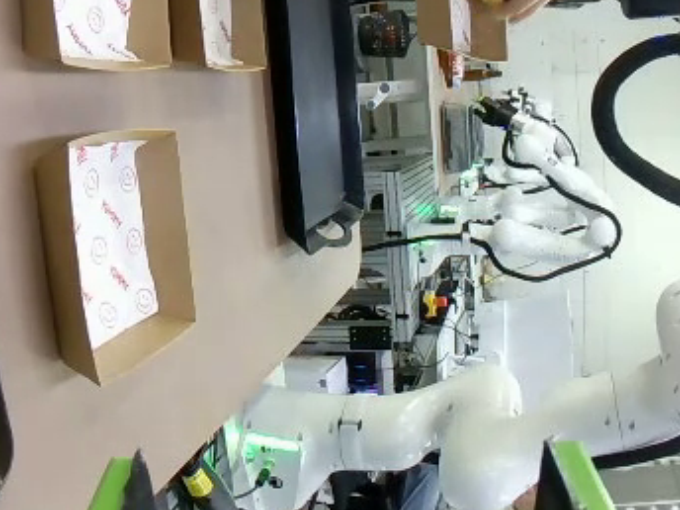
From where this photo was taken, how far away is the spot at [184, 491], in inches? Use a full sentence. The camera sees the spot at [184, 491] at a depth of 33.0 inches.
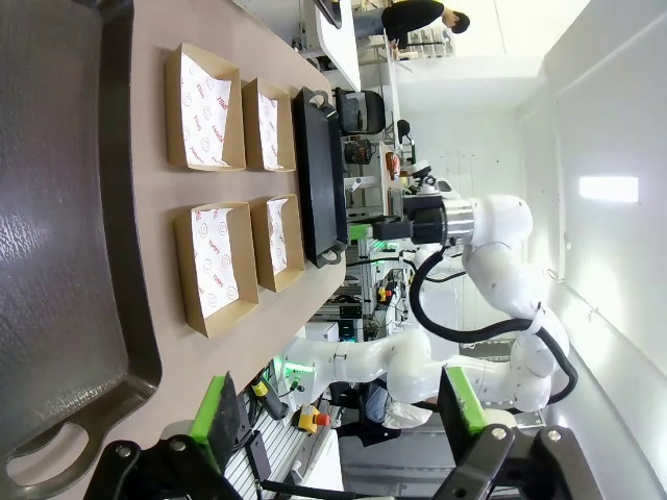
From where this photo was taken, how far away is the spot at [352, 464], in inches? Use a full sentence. The camera sees the spot at [352, 464] at a depth of 140.5 inches.
